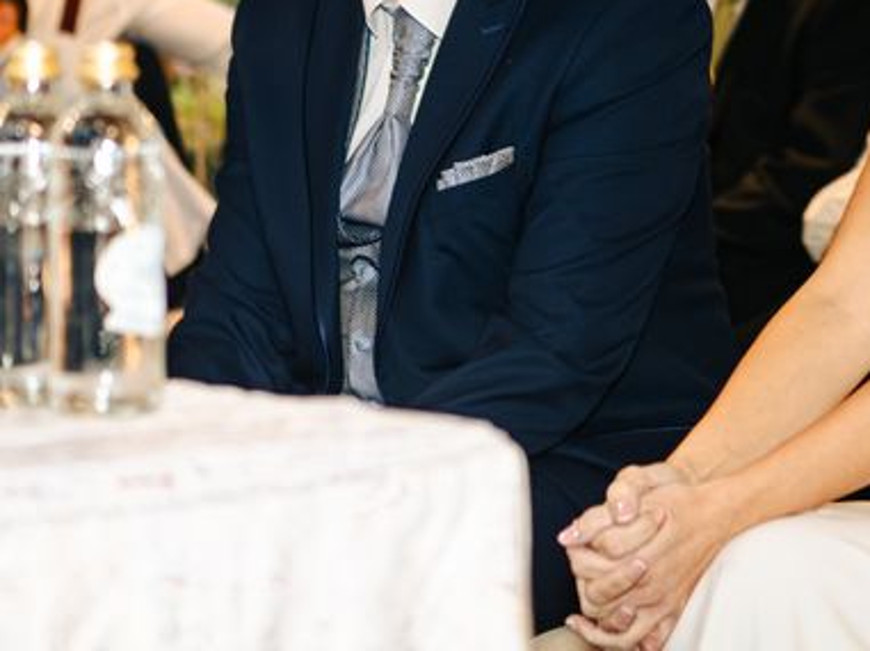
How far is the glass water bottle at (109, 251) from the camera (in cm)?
200.4
